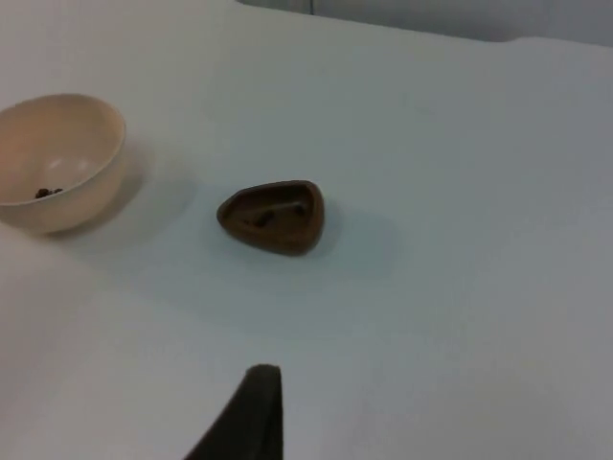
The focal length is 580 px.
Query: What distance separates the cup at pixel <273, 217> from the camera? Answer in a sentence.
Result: It's 53.1cm away.
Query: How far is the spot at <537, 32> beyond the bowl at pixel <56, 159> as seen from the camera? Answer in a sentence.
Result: The spot at <537, 32> is 12.1cm farther back.
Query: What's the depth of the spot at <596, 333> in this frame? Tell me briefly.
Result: Roughly 43.8cm.
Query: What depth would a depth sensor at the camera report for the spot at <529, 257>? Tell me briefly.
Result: 48.8cm or so.
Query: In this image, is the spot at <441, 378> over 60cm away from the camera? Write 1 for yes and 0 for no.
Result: 0
